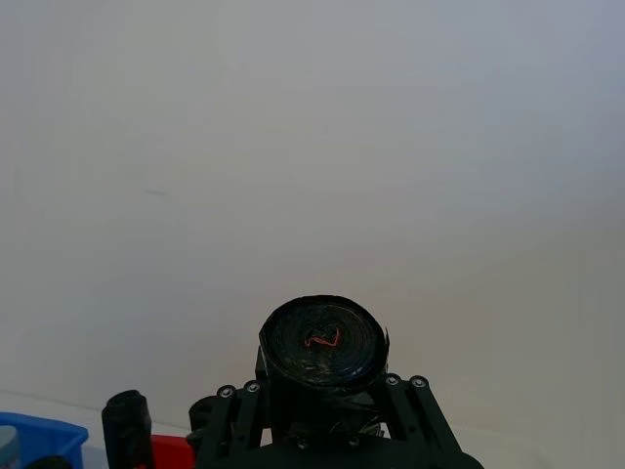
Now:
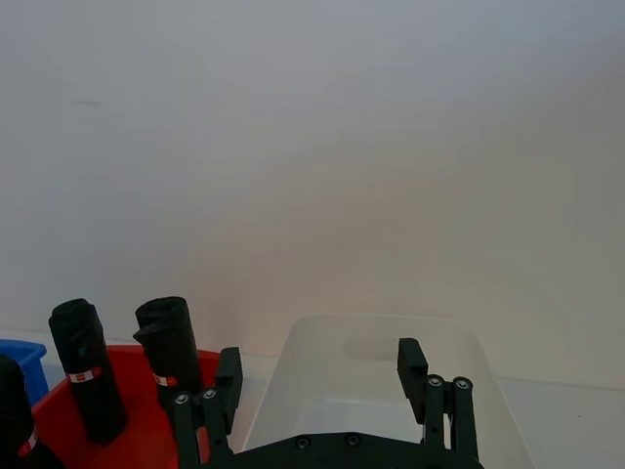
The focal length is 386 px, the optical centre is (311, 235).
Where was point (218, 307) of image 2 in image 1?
hidden
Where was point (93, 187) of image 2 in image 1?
[151, 268]
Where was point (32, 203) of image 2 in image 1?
[92, 279]
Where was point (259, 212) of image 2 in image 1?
hidden
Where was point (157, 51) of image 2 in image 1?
[226, 148]
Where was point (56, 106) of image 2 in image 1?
[127, 193]
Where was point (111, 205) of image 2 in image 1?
[166, 287]
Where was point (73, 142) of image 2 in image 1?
[138, 225]
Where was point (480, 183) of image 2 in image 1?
[547, 288]
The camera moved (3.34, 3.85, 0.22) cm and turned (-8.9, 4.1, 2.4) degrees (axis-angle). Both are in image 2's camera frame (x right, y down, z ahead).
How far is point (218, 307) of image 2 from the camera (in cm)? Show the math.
In image 1: hidden, so can't triangulate
Depth: about 53.8 cm
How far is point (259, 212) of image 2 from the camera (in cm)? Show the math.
In image 1: hidden, so can't triangulate
Depth: about 47.6 cm
